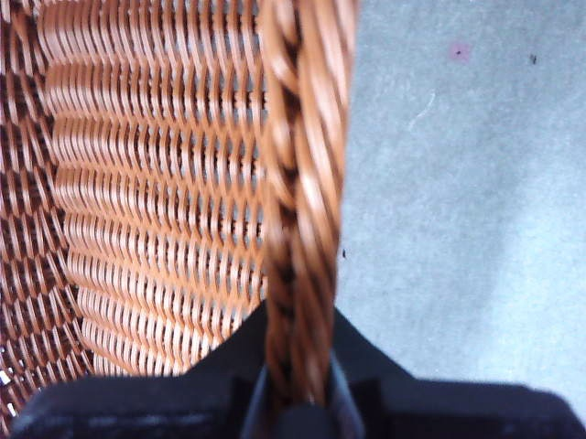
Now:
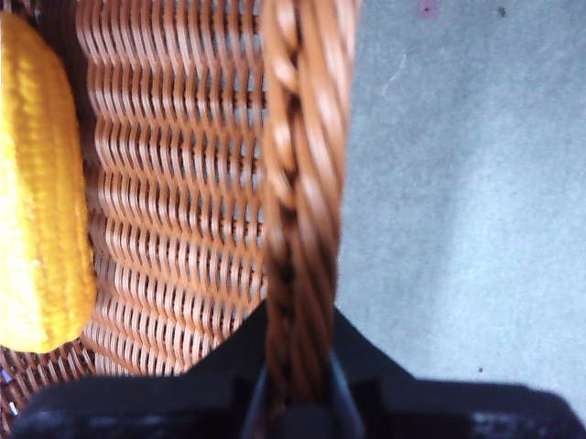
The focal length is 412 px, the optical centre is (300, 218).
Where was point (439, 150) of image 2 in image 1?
[460, 187]
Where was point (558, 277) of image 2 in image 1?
[573, 326]
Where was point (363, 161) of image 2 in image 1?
[385, 191]
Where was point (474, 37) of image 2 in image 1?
[504, 81]
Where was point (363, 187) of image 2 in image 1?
[383, 215]
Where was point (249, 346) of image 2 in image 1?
on the gripper
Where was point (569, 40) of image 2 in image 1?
out of view
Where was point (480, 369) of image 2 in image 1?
hidden
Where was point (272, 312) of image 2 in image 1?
on the gripper
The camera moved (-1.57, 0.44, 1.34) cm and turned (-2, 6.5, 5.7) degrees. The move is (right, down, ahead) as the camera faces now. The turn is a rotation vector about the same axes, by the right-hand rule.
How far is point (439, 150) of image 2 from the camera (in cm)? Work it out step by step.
Same point in image 1: (460, 187)
Lens distortion: small
Corrected for the turn = (460, 187) rotated by (2, -6.5, -5.7) degrees = (404, 161)
Disparity in x = 404 - 439 = -35 px
Pixels from centre = 404 - 300 = 104 px
Depth = (focal length × move right - pixels from centre × move ahead) / disparity = (412 × (-1.57) - 104 × 1.34) / (-35) = (-646.84 - 139.36) / (-35) = -786.2 / (-35) = 22.5 cm
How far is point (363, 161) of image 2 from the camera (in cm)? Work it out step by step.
Same point in image 1: (385, 191)
Lens distortion: small
Corrected for the turn = (385, 191) rotated by (2, -6.5, -5.7) degrees = (334, 171)
Disparity in x = 334 - 363 = -29 px
Pixels from centre = 334 - 300 = 34 px
Depth = (focal length × move right - pixels from centre × move ahead) / disparity = (412 × (-1.57) - 34 × 1.34) / (-29) = (-646.84 - 45.56) / (-29) = -692.4 / (-29) = 23.9 cm
